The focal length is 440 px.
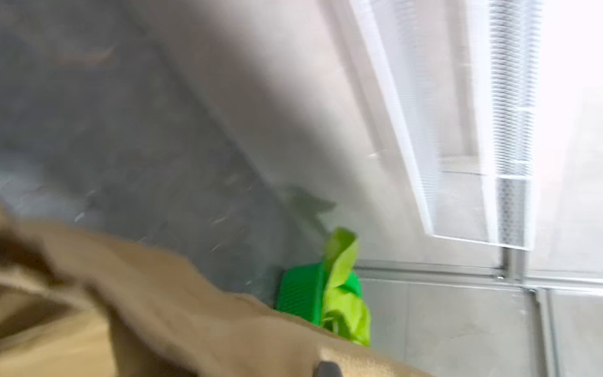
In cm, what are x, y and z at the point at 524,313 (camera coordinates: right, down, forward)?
(47.4, 24.3, 93.6)

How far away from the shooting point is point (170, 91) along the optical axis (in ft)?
1.801

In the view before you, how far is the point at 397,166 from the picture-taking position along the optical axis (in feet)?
2.312

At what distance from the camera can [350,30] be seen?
485 millimetres

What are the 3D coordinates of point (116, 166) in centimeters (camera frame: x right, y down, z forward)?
(-19.8, -2.5, 47.4)

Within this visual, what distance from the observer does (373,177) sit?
74.4 centimetres

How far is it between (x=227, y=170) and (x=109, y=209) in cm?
22.6

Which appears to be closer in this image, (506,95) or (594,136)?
(506,95)

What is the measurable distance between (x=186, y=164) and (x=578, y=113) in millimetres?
496

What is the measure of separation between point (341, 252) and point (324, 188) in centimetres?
11.4

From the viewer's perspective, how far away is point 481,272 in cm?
98.3

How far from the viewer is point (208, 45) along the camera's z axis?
54.8 cm

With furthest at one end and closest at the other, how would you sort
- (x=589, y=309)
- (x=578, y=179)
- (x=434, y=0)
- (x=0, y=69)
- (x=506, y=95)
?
(x=589, y=309) > (x=578, y=179) > (x=506, y=95) > (x=434, y=0) > (x=0, y=69)

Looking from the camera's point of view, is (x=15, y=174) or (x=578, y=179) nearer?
(x=15, y=174)

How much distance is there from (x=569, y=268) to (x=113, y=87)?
2.948ft

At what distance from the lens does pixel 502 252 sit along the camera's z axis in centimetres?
89.4

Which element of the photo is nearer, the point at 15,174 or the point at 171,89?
the point at 15,174

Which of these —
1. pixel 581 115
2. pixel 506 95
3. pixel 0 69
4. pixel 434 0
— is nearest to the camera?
pixel 0 69

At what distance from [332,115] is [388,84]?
0.237 m

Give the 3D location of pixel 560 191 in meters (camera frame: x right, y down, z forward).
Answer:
(0.402, 0.001, 0.666)

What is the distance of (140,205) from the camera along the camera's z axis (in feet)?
1.653

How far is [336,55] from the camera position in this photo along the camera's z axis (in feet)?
1.718

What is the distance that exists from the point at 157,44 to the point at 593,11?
0.477 m
